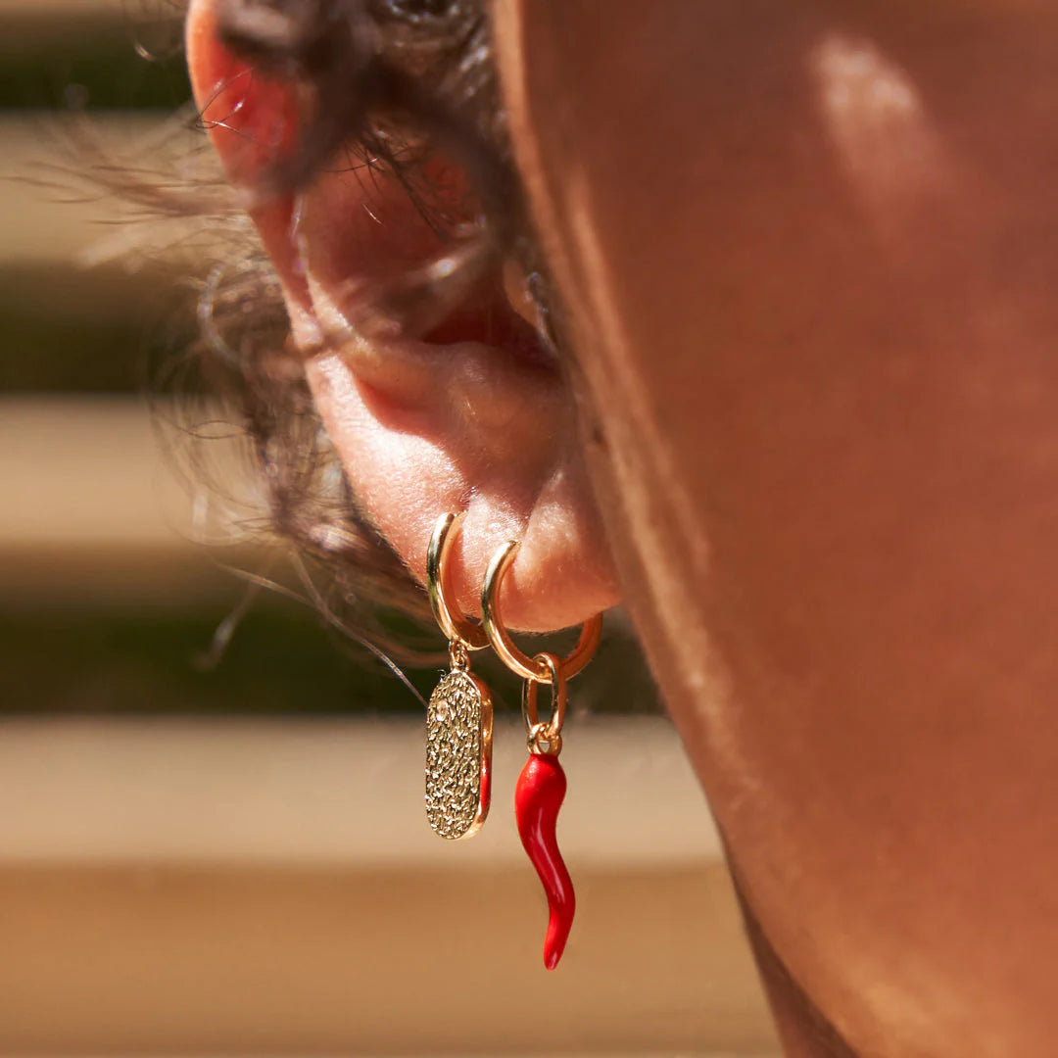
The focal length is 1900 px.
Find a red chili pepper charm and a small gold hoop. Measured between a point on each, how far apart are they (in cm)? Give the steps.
Red chili pepper charm: at (544, 844), depth: about 15.4 cm
Small gold hoop: at (504, 636), depth: about 15.3 cm
Gap across the image: about 1.7 cm
Depth gap = 15.4 - 15.3 = 0.1 cm
Distance = sqrt(gap across the image^2 + depth gap^2) = sqrt(1.7^2 + 0.1^2) = 1.7 cm
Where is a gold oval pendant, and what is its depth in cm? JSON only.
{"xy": [458, 755], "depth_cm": 16.0}
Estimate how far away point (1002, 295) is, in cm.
11.5
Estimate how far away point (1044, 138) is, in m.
0.114
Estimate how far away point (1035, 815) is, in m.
0.118
